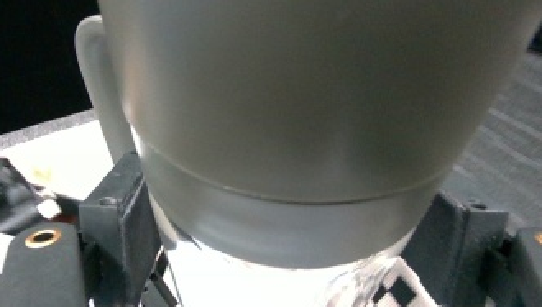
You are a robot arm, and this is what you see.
When you look at this picture and think about how far things are from the camera, which would you say is nearer, point (422, 261) or point (43, 179)?
Answer:
Point (422, 261)
Please report the distance between the lens and the jug at (304, 109). Report lengths in m. A rough figure will do.
Answer:
0.04 m
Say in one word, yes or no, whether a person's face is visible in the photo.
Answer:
No
Which of these two is further from the camera: point (486, 209), point (7, 212)?
Answer:
Point (7, 212)
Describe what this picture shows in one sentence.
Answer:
A large, smooth grey container with a handle on its left side fills the view between two dark gripper jaws, with a grey striped surface in the background at right.
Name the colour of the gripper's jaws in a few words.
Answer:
Black or dark grey
